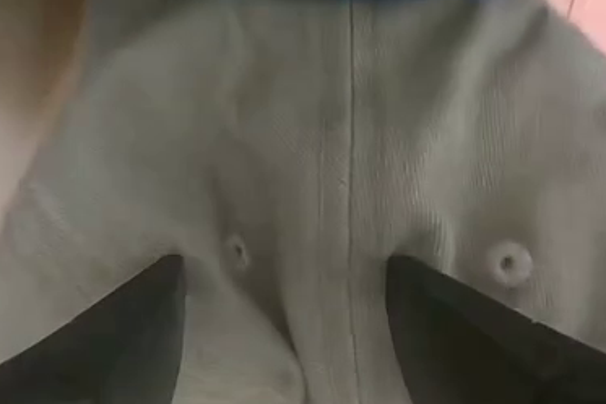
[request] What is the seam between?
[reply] two eyelets in the fabric
[request] To get the tool pointing straight at the tan hat at column 376, row 202, which way do I go and by how much, in centimetres?
[reply] Right: 2.2 cm and up: 0.9 cm
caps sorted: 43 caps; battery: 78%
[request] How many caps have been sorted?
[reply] 43 caps have been sorted.
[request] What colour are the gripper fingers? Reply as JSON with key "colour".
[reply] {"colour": "black"}
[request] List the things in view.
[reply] grey-tan fabric cap with eyelets, two gripper fingers
